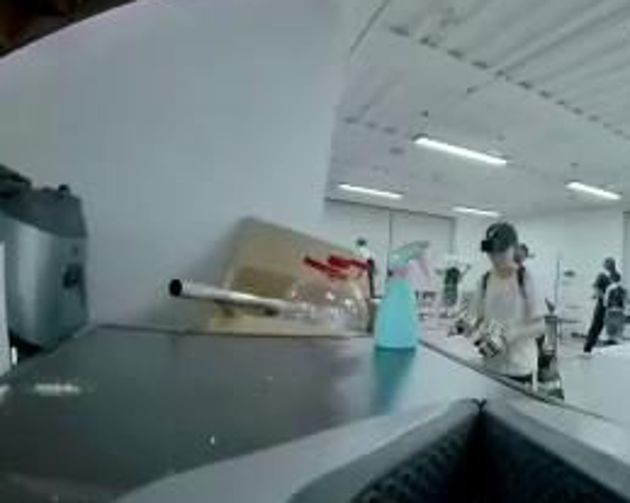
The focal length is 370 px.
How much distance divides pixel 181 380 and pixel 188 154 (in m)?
1.325

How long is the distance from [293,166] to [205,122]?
0.439 metres

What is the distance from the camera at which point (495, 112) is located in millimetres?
3224

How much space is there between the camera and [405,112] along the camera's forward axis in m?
3.778

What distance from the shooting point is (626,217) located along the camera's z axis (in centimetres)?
363.2

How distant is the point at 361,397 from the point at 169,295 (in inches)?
53.60

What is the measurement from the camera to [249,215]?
1728 mm

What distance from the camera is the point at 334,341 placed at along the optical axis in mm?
691

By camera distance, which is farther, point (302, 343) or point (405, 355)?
point (302, 343)

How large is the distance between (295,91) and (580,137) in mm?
3232

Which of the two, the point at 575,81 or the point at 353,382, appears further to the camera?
the point at 575,81

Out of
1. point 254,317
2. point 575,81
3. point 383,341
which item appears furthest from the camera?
point 575,81

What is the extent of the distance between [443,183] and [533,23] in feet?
11.841

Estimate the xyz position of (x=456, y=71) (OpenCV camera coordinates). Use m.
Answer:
(1.042, -1.477, 2.625)

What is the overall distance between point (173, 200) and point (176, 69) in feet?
1.760

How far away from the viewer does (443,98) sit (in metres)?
3.230

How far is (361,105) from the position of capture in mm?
3858

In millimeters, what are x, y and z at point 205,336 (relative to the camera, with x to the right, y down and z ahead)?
(-190, 143, 671)

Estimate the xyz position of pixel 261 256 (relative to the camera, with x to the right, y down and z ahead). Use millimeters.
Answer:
(-212, 20, 1562)

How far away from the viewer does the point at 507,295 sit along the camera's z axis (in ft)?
5.816

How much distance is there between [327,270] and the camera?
3.248 ft

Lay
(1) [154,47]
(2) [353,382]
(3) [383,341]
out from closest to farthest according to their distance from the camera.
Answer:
(2) [353,382], (3) [383,341], (1) [154,47]
